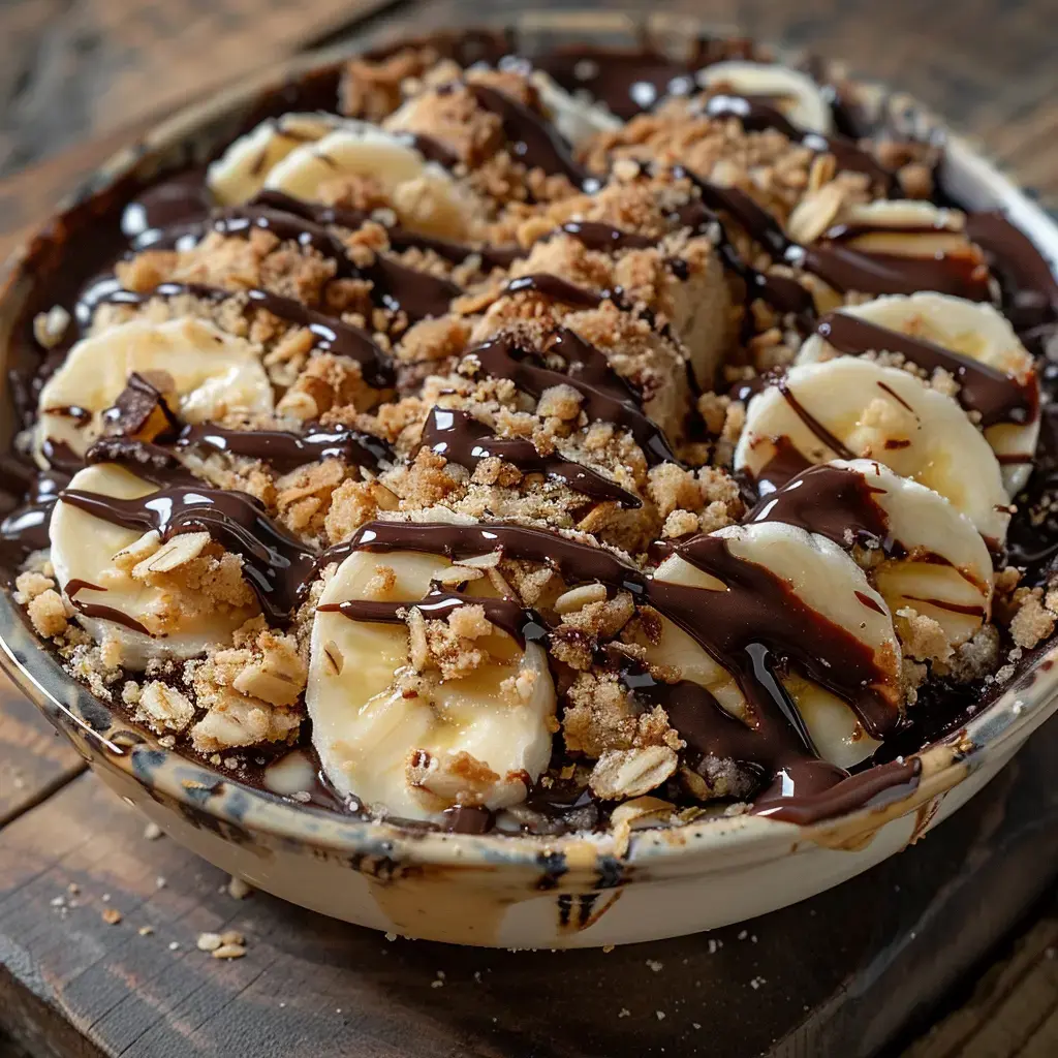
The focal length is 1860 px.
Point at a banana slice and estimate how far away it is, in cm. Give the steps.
Position in the image: (878, 433)
Endpoints: (753, 397), (1001, 475)
Size in pixels = sqrt((1001 - 753)^2 + (475 - 397)^2) = 260 px
Actual size: about 3.3 cm
Distance = focal length * actual size / size in pixels = 1860 * 3.3 / 260 = 23.6 cm
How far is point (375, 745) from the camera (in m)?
0.206
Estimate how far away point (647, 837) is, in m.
0.197
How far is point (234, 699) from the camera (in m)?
0.210
